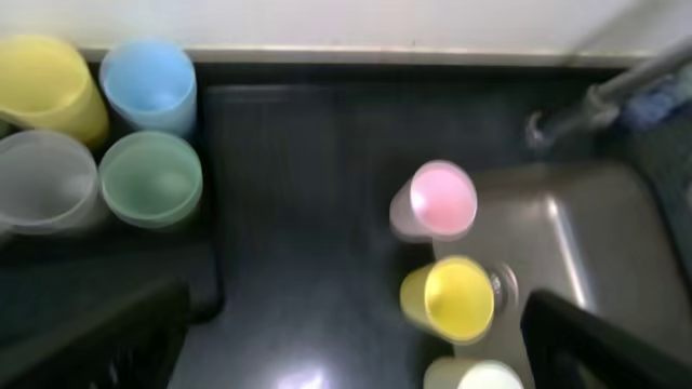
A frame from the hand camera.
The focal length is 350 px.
Only counting the approach direction, the green cup at (151, 177) is forward of the fingertip plane by 215 mm.
The blue cup at (150, 83) lies ahead of the gripper tips, along the gripper axis, by 256 mm.
Ignoring sideways offset, the stored yellow cup at (44, 80) is ahead of the fingertips along the tool axis by 216 mm.
The fingertips would draw level with the black rack at (108, 254) after a forward move of 188 mm.
In the tool frame, the up-or-down offset from the tool line to the blue cup at (150, 83) is 22 mm up.
Measured at the fingertips, my distance to the pale translucent cup at (44, 195) is 307 mm.
